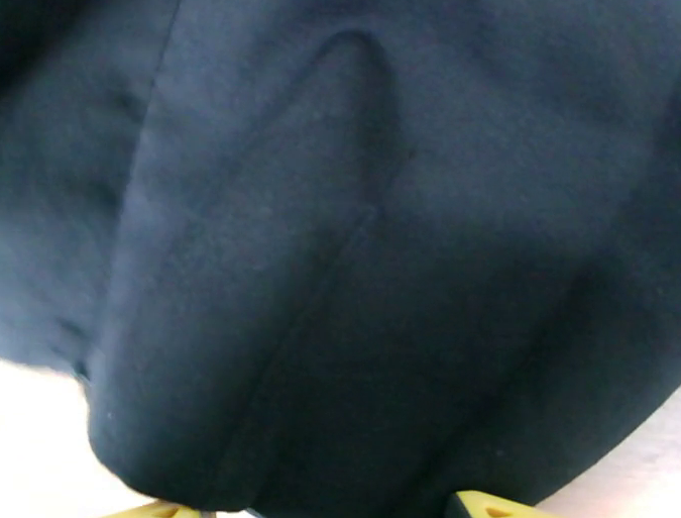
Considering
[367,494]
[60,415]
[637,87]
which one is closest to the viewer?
[637,87]

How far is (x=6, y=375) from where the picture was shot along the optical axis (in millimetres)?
136

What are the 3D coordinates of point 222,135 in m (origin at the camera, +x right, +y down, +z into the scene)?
(-0.028, -0.029, 0.094)

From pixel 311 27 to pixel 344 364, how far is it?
0.079 meters

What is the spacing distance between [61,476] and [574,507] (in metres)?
0.198

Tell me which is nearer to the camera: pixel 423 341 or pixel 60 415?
pixel 423 341

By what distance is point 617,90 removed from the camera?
0.252 ft

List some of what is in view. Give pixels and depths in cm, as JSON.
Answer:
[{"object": "black hem", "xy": [352, 310], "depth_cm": 9.4}]

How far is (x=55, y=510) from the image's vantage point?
0.140 metres

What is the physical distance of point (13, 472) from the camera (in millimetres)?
145

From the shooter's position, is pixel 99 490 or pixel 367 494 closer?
pixel 367 494

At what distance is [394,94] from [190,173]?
0.169 ft

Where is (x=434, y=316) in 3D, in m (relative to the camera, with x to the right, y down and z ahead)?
(0.021, 0.013, 0.092)

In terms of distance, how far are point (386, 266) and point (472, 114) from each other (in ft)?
0.125

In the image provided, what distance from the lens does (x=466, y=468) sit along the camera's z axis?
0.090m

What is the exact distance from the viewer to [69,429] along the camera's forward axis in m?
0.129

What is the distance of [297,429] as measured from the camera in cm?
10.0

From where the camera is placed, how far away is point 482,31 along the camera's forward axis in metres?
0.081
